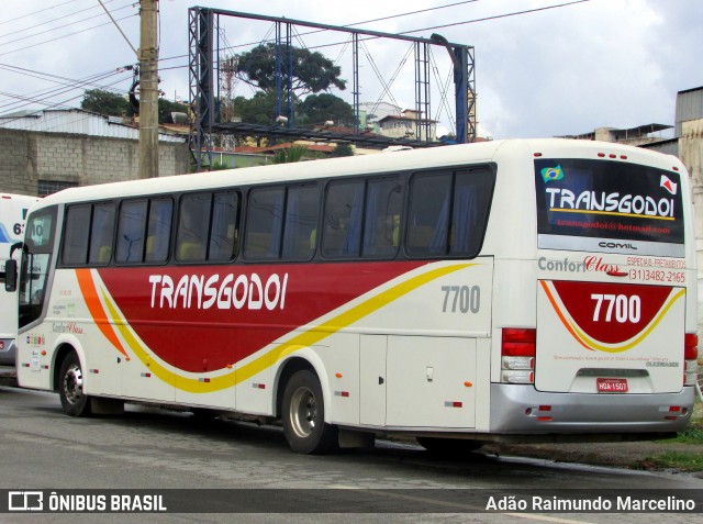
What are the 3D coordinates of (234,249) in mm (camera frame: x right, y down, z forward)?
(-1461, -151, 14508)

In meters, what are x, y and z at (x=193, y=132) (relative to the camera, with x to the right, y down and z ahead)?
(-4.89, -4.02, 36.06)

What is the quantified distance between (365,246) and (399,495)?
3268mm

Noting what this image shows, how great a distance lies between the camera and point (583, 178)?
11.3 m

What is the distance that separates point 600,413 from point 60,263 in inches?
387

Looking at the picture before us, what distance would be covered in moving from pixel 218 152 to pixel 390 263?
48.1 meters

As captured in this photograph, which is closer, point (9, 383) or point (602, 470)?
point (602, 470)

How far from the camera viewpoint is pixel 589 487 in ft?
36.3

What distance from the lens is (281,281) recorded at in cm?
1364

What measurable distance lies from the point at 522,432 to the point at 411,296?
74.0 inches

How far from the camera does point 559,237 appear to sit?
11.1 m

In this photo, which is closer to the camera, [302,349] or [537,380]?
[537,380]

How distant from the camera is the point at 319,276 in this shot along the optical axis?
43.0ft

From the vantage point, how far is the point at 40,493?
10000 mm

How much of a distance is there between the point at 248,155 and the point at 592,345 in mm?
51708

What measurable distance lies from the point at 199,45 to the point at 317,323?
23607 mm

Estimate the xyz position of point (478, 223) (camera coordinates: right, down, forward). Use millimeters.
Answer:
(1229, -372, 11250)

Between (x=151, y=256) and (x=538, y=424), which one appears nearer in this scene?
(x=538, y=424)

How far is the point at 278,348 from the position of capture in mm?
13602

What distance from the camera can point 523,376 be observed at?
1083cm

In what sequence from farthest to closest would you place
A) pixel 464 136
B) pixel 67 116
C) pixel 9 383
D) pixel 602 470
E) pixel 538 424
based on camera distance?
pixel 67 116 → pixel 464 136 → pixel 9 383 → pixel 602 470 → pixel 538 424

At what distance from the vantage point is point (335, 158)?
13469 mm

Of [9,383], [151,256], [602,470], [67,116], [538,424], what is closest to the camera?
[538,424]
